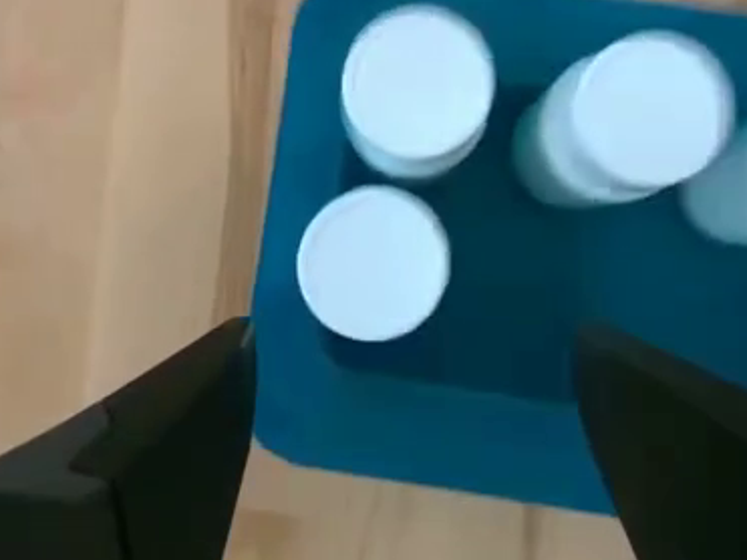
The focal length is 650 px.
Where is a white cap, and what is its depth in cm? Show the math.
Pixel: (373, 246)
Opposite edges: (372, 186), (372, 341)
Size in pixels = 341 - 186 = 155 px
Actual size ≈ 3.5 cm
Distance from the camera = focal length * actual size / size in pixels = 650 * 3.5 / 155 = 14.7 cm
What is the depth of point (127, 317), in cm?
25.6
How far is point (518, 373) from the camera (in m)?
0.241
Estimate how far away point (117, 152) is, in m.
0.256
